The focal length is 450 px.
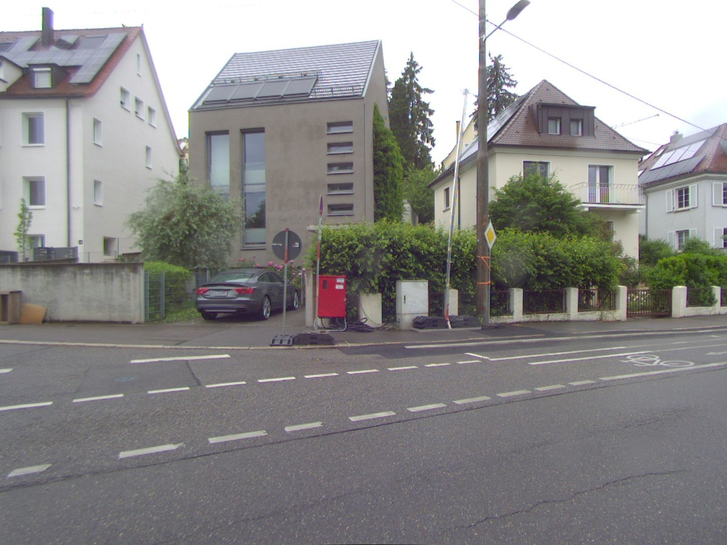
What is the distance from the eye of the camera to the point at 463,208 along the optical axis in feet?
90.3

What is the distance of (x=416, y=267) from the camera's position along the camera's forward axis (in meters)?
11.9

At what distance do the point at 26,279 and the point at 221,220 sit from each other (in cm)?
545

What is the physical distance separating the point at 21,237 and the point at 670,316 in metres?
26.5

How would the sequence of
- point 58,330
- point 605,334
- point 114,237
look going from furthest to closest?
point 114,237 > point 605,334 > point 58,330

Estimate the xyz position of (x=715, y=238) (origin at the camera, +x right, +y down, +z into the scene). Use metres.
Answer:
(24.73, -2.29, 30.76)

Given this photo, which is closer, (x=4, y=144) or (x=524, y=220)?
(x=524, y=220)

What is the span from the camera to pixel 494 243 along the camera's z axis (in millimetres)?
13255

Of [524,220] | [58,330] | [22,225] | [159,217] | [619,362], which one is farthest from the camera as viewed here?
[22,225]

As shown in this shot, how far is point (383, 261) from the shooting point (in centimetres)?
1169

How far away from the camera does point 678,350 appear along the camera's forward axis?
28.4 feet

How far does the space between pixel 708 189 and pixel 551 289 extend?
2455 centimetres

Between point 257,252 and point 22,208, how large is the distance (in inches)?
422

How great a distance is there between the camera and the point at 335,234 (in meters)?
11.7

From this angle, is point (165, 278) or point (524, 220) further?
point (524, 220)

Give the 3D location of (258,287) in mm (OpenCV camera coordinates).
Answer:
(-2778, 374, 11965)

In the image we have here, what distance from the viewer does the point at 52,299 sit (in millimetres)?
11904

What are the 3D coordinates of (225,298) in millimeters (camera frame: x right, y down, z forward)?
(-3609, 651, 11789)

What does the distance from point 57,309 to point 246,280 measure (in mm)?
4967

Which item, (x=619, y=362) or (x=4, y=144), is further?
(x=4, y=144)

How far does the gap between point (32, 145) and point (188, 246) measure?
13.5 meters

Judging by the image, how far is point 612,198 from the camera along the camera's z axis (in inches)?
973

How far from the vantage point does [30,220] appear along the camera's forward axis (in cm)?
2233
